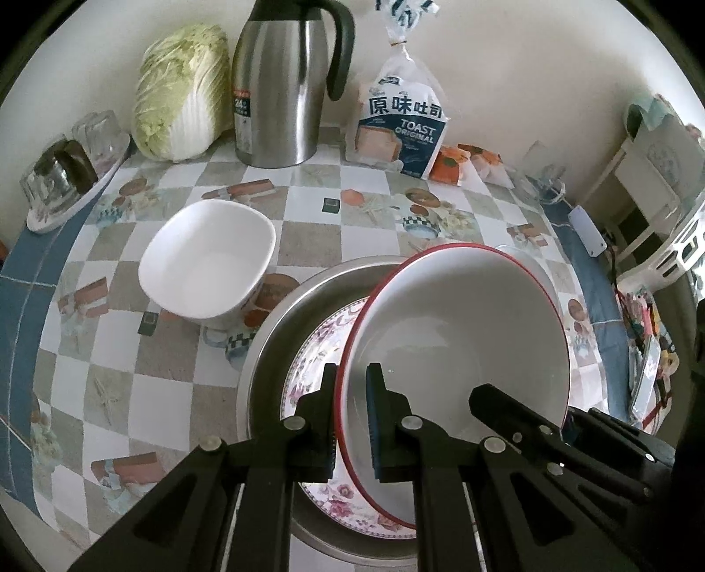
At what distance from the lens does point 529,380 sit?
0.117m

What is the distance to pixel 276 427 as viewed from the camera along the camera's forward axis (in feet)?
0.253

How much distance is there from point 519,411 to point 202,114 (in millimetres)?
428

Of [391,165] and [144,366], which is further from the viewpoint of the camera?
[391,165]

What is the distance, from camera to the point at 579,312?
32.6 cm

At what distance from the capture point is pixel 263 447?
6.8cm

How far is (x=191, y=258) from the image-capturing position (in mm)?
238

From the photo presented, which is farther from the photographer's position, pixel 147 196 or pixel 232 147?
pixel 232 147

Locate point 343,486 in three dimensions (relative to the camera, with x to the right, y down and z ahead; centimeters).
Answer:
(-0.5, 12.3, 15.1)

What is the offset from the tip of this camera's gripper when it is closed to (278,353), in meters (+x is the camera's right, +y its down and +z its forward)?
(-0.046, -0.002, 0.036)

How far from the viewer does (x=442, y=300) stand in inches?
5.25

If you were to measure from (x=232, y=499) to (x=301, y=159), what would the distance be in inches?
15.30

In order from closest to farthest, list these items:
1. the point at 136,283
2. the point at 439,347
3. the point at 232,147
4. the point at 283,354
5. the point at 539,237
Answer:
the point at 439,347 < the point at 283,354 < the point at 136,283 < the point at 232,147 < the point at 539,237

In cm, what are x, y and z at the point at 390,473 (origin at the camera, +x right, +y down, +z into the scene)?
(1.1, 4.9, 6.6)

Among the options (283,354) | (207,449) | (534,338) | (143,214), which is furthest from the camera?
(143,214)

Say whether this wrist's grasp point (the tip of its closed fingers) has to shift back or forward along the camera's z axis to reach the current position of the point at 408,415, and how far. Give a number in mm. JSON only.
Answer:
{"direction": "back", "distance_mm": 47}

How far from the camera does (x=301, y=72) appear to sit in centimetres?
23.0

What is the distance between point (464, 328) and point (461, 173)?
0.329 meters

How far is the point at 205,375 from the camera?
0.666ft

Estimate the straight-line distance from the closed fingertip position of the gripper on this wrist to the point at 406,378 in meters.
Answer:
0.032

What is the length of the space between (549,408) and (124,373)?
0.323m

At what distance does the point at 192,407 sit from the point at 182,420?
1.6cm

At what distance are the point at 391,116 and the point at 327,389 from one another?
1.095 feet

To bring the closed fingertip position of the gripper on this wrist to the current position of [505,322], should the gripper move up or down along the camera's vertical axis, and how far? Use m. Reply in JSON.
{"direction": "up", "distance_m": 0.024}

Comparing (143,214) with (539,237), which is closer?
(143,214)

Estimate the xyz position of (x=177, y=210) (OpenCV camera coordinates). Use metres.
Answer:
(-0.216, -0.115, 0.272)

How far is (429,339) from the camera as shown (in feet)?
0.474
